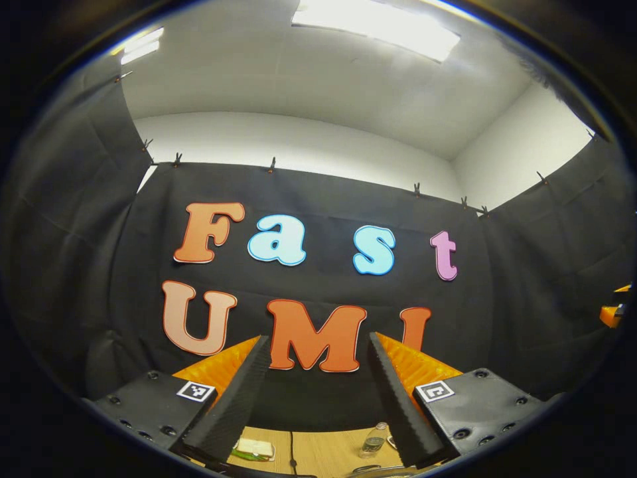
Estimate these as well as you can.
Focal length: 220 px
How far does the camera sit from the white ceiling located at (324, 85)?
Maybe 1.6 m.

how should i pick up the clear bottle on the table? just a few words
grip its sides gently, don't squeeze

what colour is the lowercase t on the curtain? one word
pink

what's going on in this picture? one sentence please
a gripper's two fingers point toward a wooden table with a few items on it, in front of dark curtains with big colourful letters on them.

